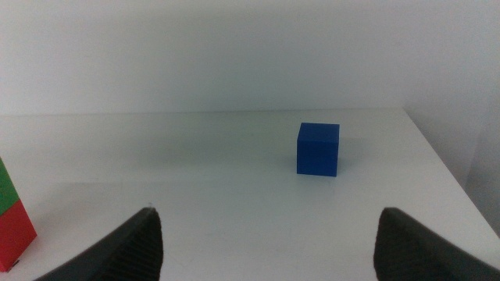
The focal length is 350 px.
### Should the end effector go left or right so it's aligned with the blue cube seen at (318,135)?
right

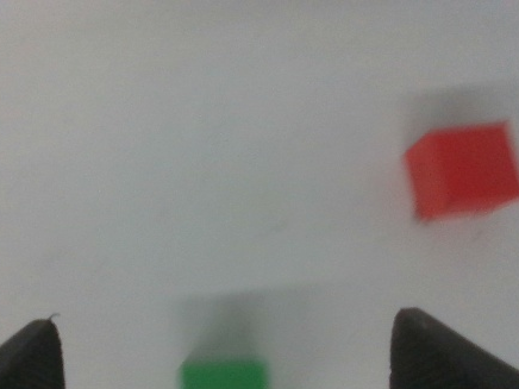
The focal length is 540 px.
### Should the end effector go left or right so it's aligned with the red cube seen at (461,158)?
right

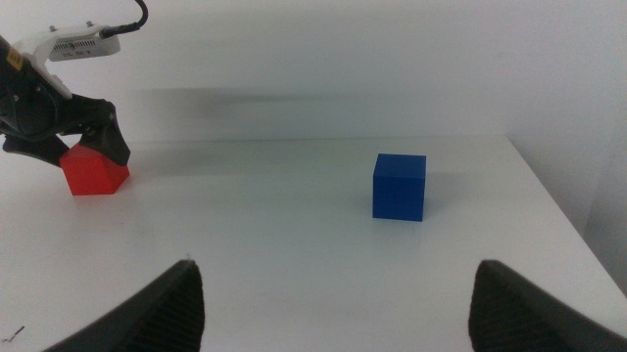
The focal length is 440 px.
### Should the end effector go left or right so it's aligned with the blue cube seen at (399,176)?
right

